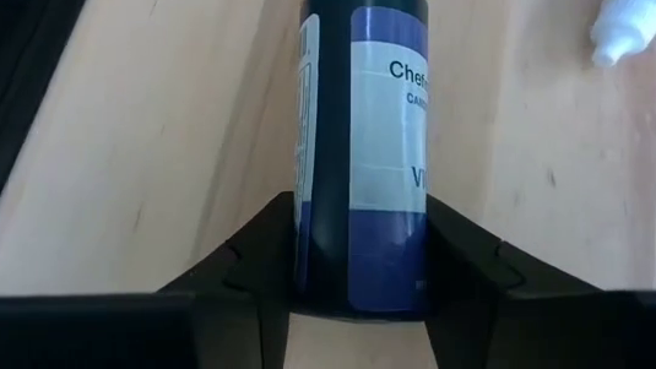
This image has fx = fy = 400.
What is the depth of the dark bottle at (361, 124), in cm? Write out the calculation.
Real size ≈ 2.6 cm
Edge pixels: (299, 124), (426, 124)
Size in the image = 426 − 299 = 127 px
Depth = focal length × real size / size in the image = 400 × 2.6 / 127 = 8.2 cm
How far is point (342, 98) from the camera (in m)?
0.079
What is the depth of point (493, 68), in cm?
11.6
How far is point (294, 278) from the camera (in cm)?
7.8
